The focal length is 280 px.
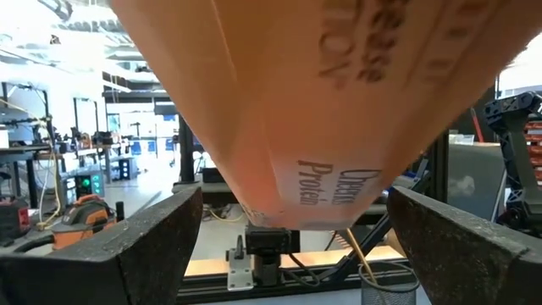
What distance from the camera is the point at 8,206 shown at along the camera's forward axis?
2886 millimetres

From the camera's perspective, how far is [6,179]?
10.578 feet

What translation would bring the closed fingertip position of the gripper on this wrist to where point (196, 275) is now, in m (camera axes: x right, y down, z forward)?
(-0.175, 0.242, 0.480)

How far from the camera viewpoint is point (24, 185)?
134.96 inches

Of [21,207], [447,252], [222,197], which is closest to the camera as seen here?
[447,252]

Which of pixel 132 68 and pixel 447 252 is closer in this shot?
pixel 447 252

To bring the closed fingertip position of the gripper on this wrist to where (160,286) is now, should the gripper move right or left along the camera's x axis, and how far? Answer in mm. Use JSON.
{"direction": "left", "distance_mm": 42}

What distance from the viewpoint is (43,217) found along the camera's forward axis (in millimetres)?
3274

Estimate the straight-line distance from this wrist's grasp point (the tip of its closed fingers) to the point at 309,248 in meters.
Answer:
0.699

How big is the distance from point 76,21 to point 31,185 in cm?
228.3

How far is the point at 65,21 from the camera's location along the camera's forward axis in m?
3.683

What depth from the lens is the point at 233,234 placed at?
3.101 metres

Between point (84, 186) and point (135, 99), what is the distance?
173.4cm

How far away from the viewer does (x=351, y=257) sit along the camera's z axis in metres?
0.560

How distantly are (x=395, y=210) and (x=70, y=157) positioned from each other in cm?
486.7

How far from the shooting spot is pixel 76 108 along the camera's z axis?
427.3cm

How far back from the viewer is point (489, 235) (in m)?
0.067

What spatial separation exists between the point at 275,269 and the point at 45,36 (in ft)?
16.481

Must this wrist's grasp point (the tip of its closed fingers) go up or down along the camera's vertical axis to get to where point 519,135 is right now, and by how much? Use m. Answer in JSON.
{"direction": "up", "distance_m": 0.065}

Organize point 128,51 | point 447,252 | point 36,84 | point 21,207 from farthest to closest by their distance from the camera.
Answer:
point 128,51 → point 36,84 → point 21,207 → point 447,252

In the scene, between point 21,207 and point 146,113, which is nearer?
point 21,207

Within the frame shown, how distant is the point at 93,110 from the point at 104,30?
1381 mm

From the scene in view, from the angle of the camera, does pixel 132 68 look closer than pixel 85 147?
No

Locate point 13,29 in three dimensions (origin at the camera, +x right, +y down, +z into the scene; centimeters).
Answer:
(-352.7, -171.2, 369.8)

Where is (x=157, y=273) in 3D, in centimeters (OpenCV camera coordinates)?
(-3.1, 3.2, 7.4)

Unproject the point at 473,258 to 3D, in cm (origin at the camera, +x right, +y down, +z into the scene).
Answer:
(5.0, 2.6, 6.8)

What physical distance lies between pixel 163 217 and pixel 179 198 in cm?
1.5
